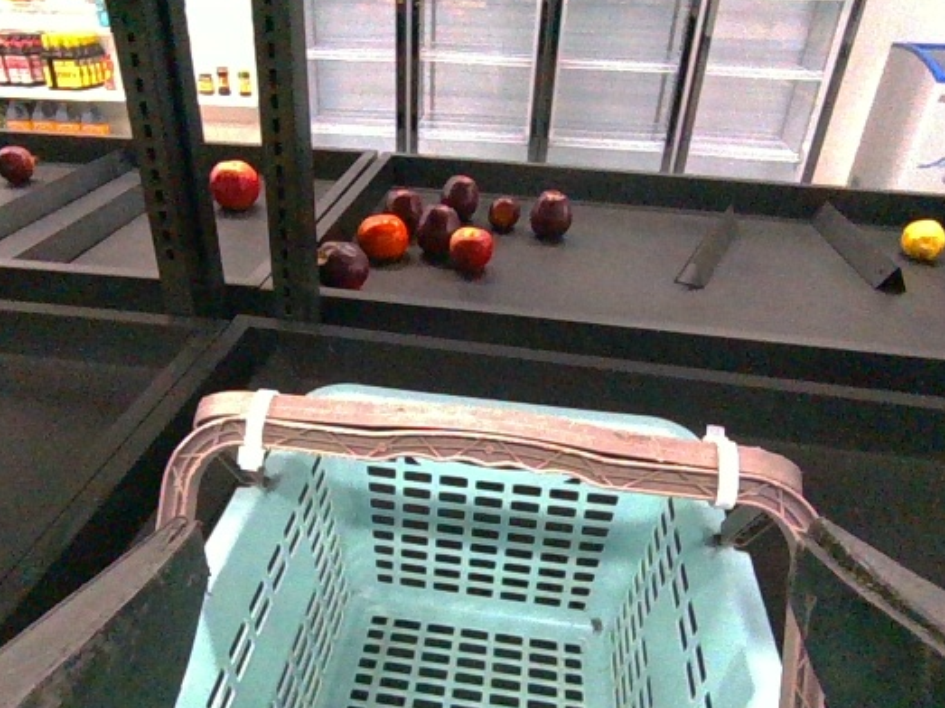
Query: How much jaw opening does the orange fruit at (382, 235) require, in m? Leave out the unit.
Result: 0.09
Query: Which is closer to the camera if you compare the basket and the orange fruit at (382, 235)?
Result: basket
